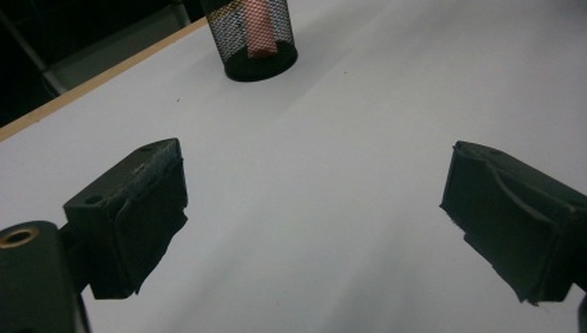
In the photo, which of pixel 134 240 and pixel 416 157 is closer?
pixel 134 240

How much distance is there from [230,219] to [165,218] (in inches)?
4.18

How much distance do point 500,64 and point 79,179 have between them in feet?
1.217

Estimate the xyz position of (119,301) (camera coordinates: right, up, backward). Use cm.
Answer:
(-9.7, -7.5, -16.6)

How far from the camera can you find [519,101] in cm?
22.0

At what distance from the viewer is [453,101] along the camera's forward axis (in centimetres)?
23.3

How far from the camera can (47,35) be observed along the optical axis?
139.5 centimetres

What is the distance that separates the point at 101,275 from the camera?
0.232 ft

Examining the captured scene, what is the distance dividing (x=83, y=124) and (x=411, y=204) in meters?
0.332

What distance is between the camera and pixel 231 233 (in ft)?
0.606

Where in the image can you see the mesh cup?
(259,36)

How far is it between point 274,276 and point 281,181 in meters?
0.068

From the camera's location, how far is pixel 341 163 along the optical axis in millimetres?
209

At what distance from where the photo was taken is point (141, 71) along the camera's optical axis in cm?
38.8

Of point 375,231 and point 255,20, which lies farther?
point 255,20

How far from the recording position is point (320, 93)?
274mm

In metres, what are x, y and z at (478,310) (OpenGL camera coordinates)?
(0.082, -0.063, -0.132)

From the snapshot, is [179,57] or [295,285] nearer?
[295,285]
